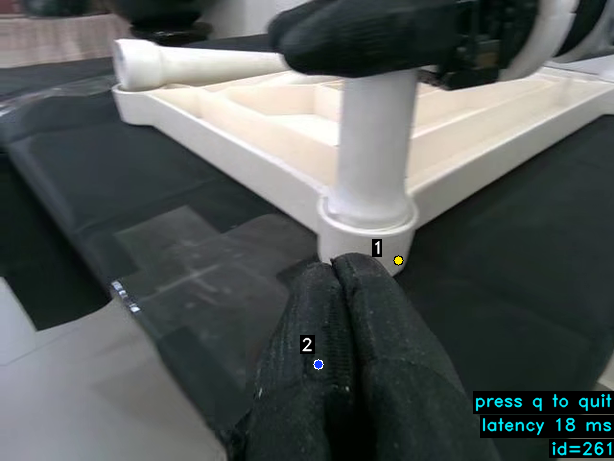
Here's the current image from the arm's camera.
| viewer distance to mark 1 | 7.7 inches |
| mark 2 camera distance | 2.4 inches |
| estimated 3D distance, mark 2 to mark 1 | 5.5 inches |
